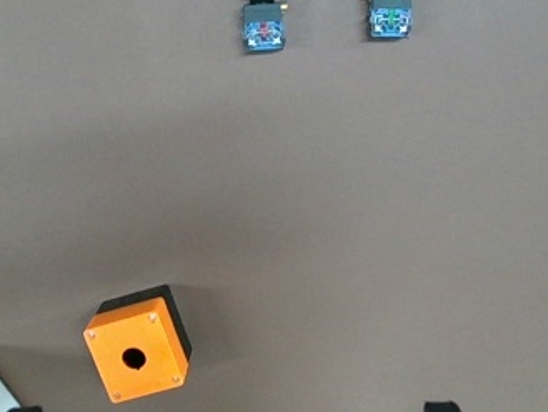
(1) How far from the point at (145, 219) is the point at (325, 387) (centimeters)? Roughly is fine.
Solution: 25cm
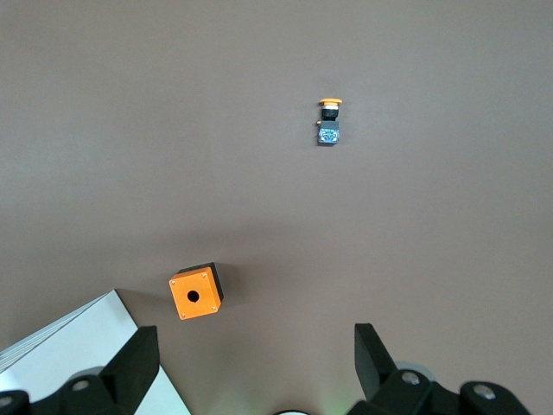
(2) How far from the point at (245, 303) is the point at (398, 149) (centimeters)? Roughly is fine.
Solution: 42cm
